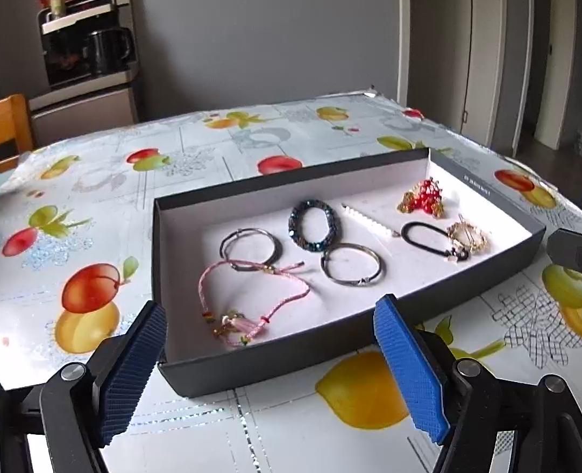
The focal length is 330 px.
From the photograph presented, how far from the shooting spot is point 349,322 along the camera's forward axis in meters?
0.17

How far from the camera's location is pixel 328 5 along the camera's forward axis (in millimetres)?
1234

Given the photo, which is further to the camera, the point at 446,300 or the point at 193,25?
the point at 193,25

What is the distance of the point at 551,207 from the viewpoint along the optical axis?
1.011 ft

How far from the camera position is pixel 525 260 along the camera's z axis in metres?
0.23

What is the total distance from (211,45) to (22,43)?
86.3cm

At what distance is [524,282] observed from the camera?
0.737 ft

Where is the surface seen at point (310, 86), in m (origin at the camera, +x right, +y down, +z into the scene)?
(0.096, -0.703, 1.445)

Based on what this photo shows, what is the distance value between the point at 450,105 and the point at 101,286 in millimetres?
2571

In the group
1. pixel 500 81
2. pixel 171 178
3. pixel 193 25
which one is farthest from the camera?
pixel 500 81

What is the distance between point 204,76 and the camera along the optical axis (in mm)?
1266

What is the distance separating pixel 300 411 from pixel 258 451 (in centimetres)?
3.3

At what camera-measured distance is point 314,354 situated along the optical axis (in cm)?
17.7

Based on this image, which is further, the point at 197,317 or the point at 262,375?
the point at 197,317

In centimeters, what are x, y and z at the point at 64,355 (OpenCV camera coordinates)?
(-15.7, 8.7, 18.3)

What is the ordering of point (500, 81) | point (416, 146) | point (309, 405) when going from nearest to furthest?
1. point (309, 405)
2. point (416, 146)
3. point (500, 81)

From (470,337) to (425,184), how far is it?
6.46 inches

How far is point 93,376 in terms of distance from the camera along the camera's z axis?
0.227 feet

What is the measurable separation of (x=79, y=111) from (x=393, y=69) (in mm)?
1477

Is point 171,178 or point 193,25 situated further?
point 193,25

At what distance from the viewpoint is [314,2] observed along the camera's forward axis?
1.21 meters

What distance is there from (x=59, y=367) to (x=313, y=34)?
153.4 centimetres

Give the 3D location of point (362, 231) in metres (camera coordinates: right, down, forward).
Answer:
(0.062, -0.004, 0.285)
